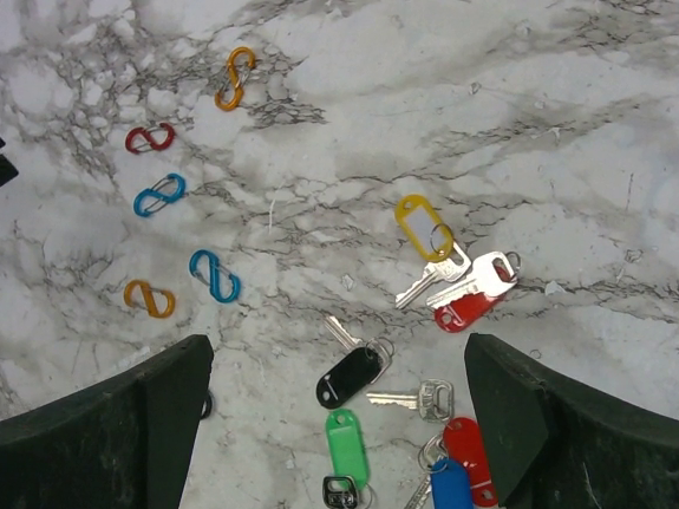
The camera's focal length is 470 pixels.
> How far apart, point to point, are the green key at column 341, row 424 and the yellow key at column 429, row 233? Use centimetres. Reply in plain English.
The yellow key at column 429, row 233 lies at a distance from the green key at column 341, row 424 of about 12.9 centimetres.
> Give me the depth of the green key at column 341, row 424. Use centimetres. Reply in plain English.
Seen from the camera, the green key at column 341, row 424 lies at a depth of 28.7 centimetres.
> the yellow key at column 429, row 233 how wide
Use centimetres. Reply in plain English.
The true width of the yellow key at column 429, row 233 is 2.2 centimetres.
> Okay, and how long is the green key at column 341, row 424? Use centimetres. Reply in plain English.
The overall length of the green key at column 341, row 424 works out to 4.1 centimetres.
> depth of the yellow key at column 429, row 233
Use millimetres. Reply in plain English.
The yellow key at column 429, row 233 sits 284 millimetres from the camera.
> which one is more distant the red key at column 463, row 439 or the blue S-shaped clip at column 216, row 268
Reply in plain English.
Of the red key at column 463, row 439 and the blue S-shaped clip at column 216, row 268, the one farther from the camera is the blue S-shaped clip.
